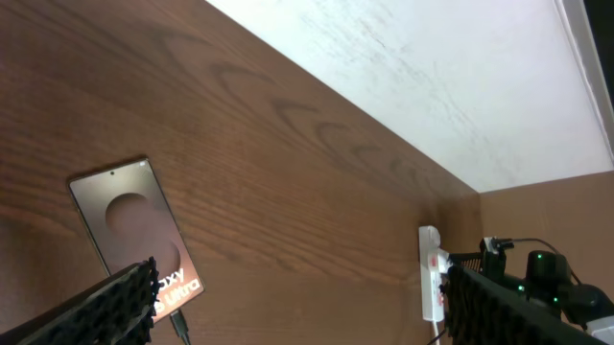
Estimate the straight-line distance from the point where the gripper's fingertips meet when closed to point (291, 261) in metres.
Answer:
0.378

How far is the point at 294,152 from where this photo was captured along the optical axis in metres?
0.513

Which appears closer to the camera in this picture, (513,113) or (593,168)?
(513,113)

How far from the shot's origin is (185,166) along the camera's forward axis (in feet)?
1.245

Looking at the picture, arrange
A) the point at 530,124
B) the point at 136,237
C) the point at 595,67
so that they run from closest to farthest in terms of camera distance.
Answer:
the point at 136,237, the point at 595,67, the point at 530,124

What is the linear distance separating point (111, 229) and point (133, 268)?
0.262 meters

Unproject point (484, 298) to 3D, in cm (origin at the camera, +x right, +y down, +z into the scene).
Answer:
(4.6, 3.3, 8.2)

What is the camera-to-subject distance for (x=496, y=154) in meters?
0.835

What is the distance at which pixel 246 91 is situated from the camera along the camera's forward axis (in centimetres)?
47.1

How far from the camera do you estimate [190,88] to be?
407 mm

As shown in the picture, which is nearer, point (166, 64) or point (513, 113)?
point (166, 64)

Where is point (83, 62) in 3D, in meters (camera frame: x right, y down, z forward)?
(-0.239, -0.117, 0.326)

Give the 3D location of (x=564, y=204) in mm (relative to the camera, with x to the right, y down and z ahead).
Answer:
(750, 92, 906)

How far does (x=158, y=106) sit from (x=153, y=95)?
0.049ft

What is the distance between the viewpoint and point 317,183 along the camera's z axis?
0.534 metres

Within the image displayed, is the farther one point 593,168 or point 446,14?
point 593,168

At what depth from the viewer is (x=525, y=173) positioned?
36.57 inches

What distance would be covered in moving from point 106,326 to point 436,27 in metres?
0.532

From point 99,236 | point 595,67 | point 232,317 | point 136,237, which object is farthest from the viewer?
point 595,67

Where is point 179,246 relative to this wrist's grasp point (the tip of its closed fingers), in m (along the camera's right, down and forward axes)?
(-0.143, 0.048, 0.250)

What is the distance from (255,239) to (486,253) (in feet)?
1.530

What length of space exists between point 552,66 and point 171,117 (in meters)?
0.608

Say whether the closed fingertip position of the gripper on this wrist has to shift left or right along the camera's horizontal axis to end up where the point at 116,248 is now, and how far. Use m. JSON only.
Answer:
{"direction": "left", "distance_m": 0.189}

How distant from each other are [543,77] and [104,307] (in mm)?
694

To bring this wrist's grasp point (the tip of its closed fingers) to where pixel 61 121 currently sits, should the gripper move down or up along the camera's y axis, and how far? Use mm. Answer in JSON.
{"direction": "up", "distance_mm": 85}

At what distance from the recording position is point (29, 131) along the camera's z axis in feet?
0.928

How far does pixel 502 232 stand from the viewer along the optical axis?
1015 mm
